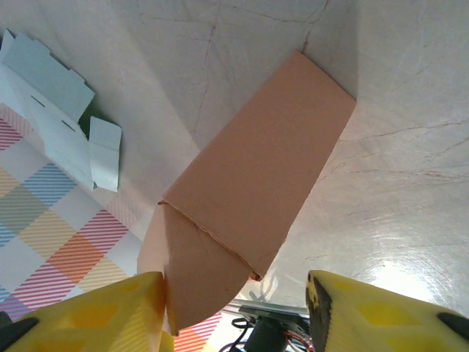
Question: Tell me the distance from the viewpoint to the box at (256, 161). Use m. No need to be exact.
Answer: 0.11 m

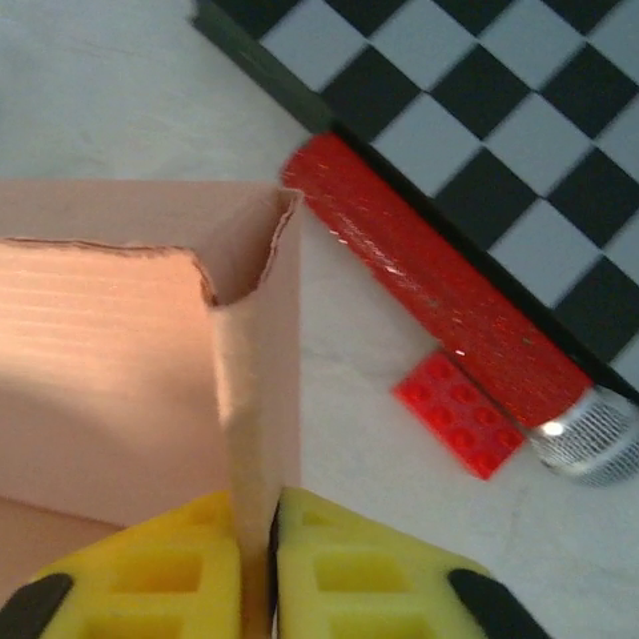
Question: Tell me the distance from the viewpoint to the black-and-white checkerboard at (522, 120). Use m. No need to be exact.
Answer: 0.26 m

